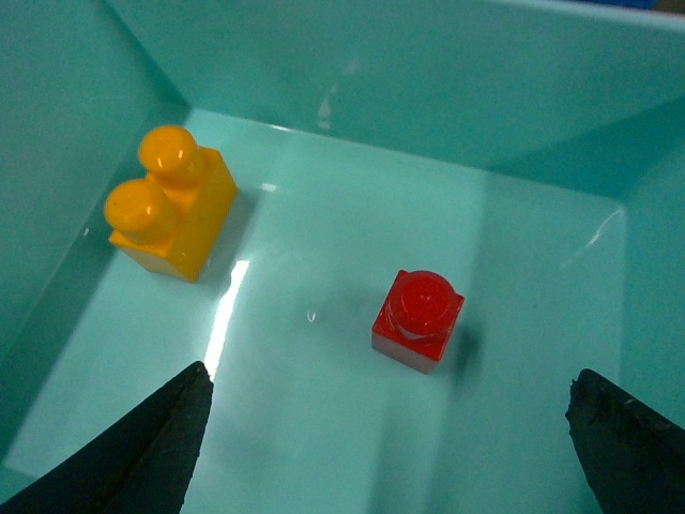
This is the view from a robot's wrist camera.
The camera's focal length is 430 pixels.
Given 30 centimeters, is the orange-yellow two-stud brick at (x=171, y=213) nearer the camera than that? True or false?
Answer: true
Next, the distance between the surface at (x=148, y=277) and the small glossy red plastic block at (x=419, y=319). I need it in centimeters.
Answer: About 15.5 centimeters, straight-line.
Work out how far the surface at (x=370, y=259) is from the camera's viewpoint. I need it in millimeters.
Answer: It's roughly 232 millimeters from the lens.
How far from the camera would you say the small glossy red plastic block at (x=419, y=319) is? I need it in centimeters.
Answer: It's roughly 16.2 centimeters from the lens.
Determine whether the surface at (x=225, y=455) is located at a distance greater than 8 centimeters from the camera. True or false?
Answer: true
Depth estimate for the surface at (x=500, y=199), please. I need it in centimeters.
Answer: The depth is 23.9 centimeters.
